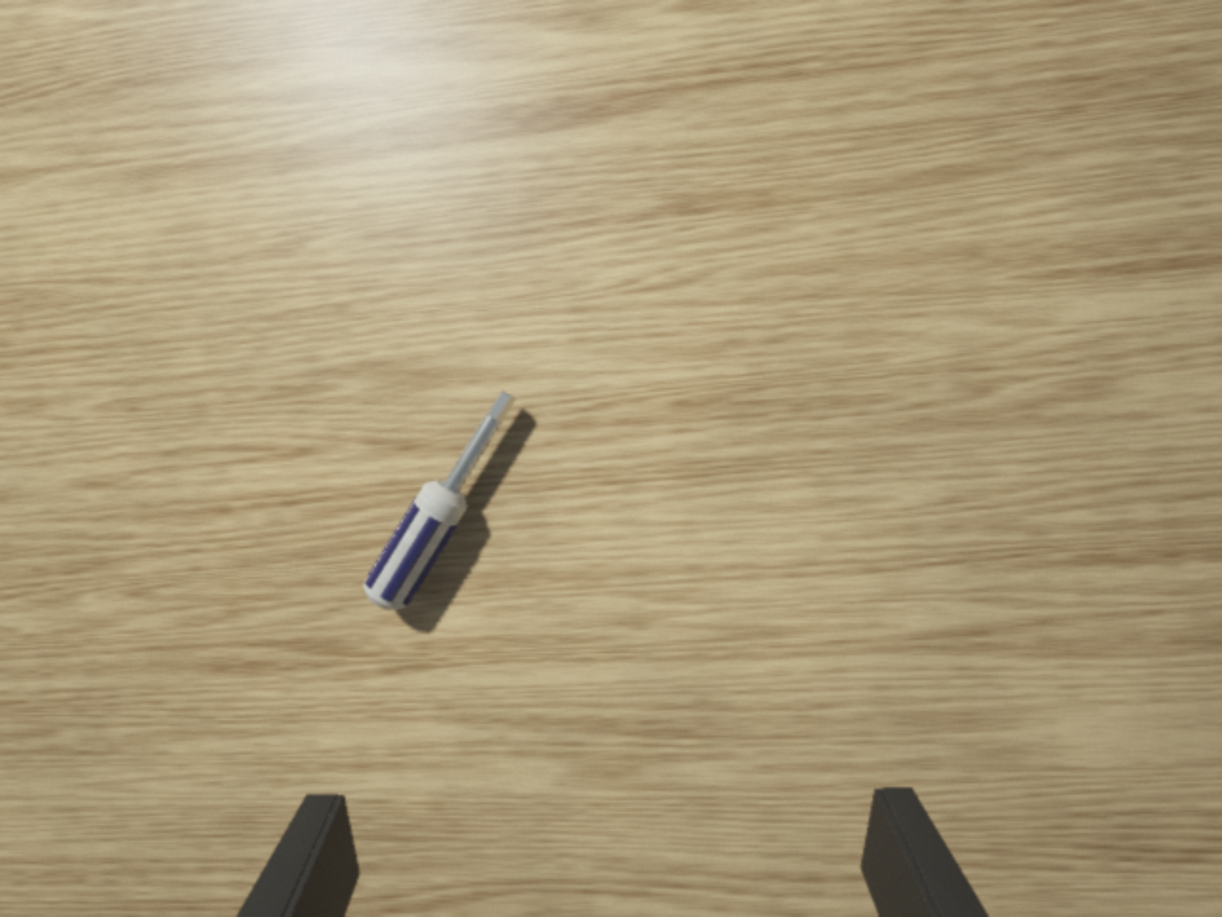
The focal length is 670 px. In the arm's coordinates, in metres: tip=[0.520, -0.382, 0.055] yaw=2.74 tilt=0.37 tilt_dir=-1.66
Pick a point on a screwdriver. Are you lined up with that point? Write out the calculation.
Screwdriver: pixel (430, 522)
Where the gripper would land: (646, 647)
Error right in the image ≈ -0.075 m
Error up in the image ≈ 0.048 m
Image right, in the arm's axes = (cos(yaw), sin(yaw)) = (cos(2.74), sin(2.74)) = (-0.920, 0.391)
Image up, in the arm's axes = (-sin(yaw), cos(yaw)) = (-0.391, -0.920)
Move = error right * image right + error up * image up = -0.075 * (-0.920, 0.391) + 0.048 * (-0.391, -0.920) = (0.050, -0.073) m
New position = tip + move = (0.520, -0.382) + (0.050, -0.073) = (0.570, -0.455) m
Distance to move = sqrt(0.050^2 + (-0.073)^2) = 0.088 m
Lined up (within 0.02 m)? 0.088 >= 0.02, so no
